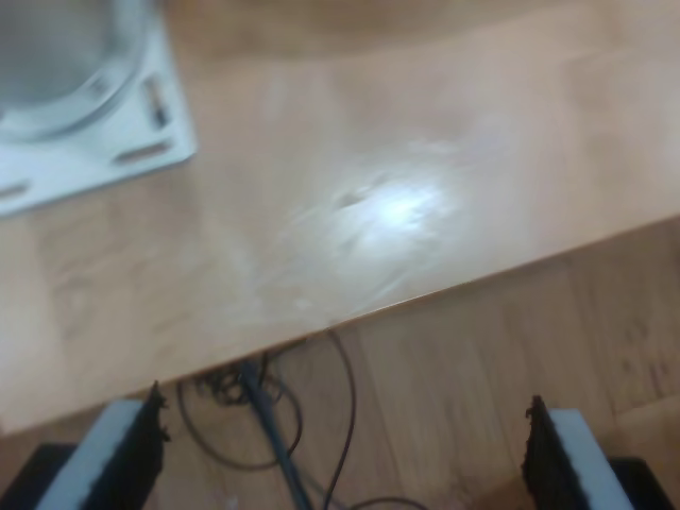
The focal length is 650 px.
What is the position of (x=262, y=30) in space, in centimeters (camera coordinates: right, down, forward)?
(-4.8, -12.5, 36.5)

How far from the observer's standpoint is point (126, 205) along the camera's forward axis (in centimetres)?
35.6

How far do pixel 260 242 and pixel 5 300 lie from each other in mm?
138

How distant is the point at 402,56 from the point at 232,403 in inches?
33.97

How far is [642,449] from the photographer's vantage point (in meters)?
1.190

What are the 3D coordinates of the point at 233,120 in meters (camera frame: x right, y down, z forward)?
(-0.064, -0.074, 0.363)

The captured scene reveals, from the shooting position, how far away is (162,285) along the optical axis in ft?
1.169

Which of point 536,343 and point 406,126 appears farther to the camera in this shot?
point 536,343

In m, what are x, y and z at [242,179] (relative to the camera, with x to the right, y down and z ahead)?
(-0.059, -0.042, 0.363)

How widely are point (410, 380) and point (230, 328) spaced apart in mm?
842

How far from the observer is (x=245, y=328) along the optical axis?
35.9cm

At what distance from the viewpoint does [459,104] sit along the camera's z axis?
37.8 centimetres

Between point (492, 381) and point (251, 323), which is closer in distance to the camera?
point (251, 323)

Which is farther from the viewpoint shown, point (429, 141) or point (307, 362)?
point (307, 362)

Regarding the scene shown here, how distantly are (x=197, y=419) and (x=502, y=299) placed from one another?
586mm

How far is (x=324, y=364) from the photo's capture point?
44.96 inches

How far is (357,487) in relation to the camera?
1.133m

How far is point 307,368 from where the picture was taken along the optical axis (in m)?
1.138

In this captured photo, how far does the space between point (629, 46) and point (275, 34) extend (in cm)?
21.0

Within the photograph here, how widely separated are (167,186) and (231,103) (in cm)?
5.8

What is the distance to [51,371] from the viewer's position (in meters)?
0.347
